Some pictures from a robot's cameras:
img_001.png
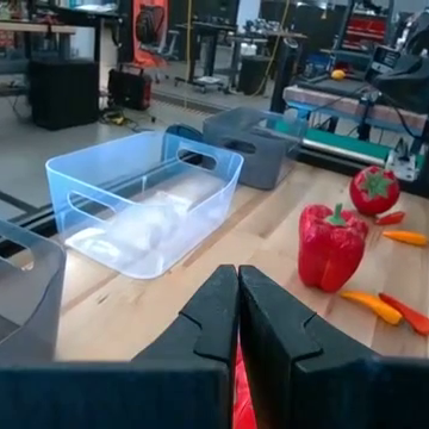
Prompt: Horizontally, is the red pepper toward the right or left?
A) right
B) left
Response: A

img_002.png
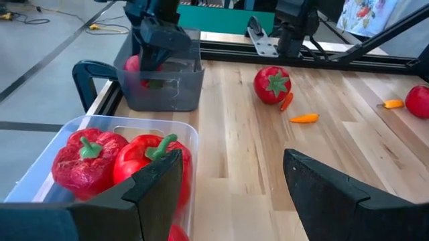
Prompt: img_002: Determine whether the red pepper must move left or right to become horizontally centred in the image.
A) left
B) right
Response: B

